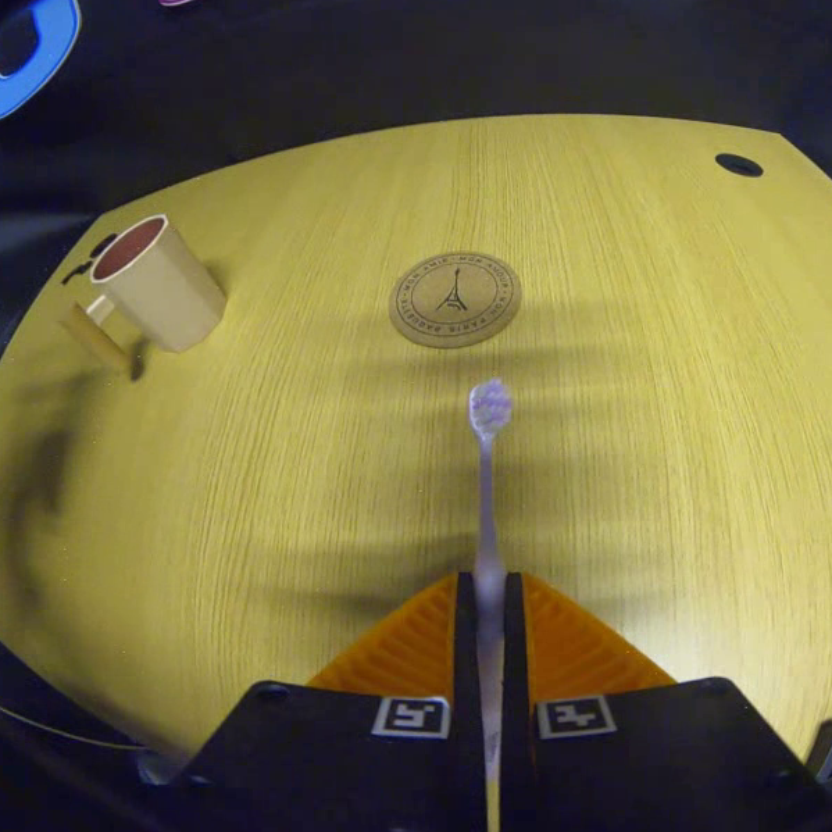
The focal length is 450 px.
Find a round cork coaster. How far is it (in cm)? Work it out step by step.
Position in the image: (453, 302)
Edge pixels: (390, 300), (520, 300)
Size in the image = 520 − 390 = 130 px
Real size ≈ 8.9 cm
Distance = focal length × real size ÷ size in the image = 450 × 8.9 ÷ 130 = 30.8 cm
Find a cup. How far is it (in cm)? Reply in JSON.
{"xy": [152, 277], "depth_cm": 24.5}
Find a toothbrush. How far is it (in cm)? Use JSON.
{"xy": [497, 409], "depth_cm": 18.4}
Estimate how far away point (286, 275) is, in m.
0.335
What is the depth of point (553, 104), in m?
0.423
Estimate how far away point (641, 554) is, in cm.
19.5
